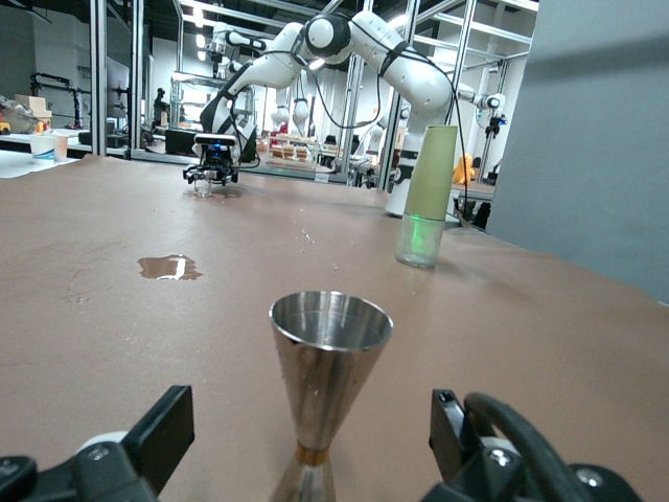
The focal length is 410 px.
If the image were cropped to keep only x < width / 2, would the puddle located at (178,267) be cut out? no
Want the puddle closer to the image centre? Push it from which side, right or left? left
